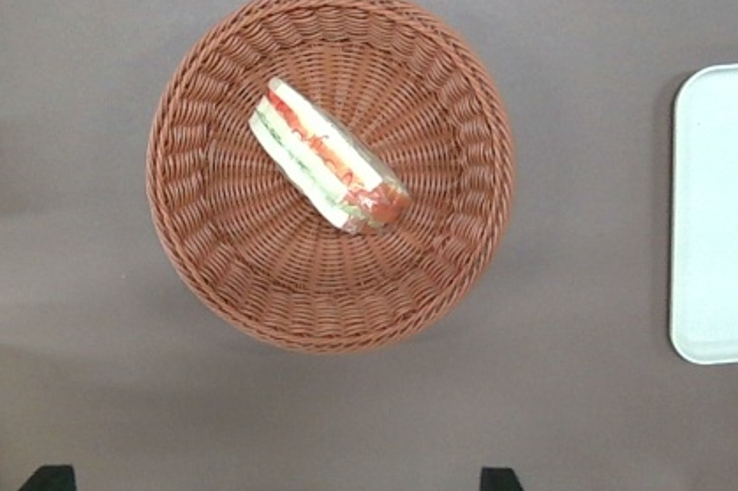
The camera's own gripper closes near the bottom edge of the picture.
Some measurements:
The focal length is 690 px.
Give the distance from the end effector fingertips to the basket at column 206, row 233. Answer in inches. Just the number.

17.3

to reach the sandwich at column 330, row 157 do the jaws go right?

Yes.

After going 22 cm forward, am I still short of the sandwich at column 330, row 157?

Yes.

